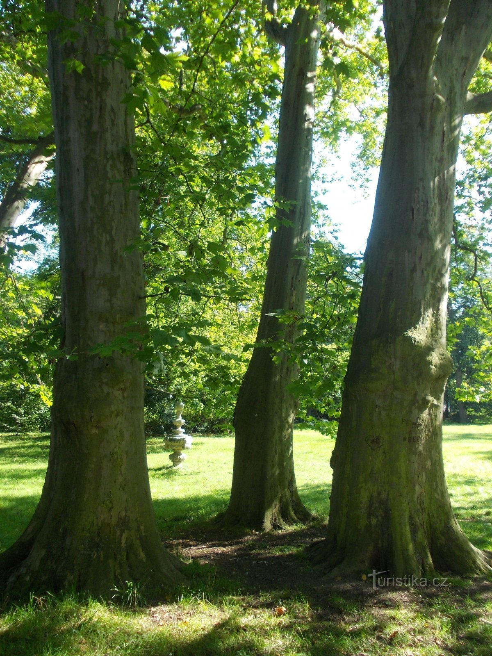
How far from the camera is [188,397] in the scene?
5422 mm

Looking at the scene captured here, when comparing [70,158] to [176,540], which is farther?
[176,540]

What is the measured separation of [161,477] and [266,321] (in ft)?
22.8

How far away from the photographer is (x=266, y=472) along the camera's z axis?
6715 millimetres

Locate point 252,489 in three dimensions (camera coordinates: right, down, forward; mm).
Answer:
(96, 2287, 6738)

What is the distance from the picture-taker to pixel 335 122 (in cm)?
1063

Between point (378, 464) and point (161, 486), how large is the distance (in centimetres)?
776

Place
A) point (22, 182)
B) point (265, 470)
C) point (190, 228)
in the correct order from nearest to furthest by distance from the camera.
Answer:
point (190, 228), point (265, 470), point (22, 182)

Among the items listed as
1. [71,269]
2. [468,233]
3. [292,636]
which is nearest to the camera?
[292,636]

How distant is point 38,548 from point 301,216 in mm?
5585

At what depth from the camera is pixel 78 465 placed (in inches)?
161

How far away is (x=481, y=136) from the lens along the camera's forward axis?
32.2ft

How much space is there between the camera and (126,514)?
419 centimetres

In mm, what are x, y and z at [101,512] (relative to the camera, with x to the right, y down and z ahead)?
(-1241, 1578, 4070)

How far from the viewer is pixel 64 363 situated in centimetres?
420

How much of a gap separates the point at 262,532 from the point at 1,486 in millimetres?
7070

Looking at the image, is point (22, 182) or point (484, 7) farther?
point (22, 182)

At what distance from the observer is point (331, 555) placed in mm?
4641

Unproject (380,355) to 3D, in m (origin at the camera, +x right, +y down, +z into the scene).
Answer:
(1.29, 0.26, 4.54)

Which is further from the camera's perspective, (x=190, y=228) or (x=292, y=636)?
(x=190, y=228)

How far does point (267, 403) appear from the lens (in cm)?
679

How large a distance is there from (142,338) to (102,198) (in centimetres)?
150

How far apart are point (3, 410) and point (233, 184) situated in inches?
781
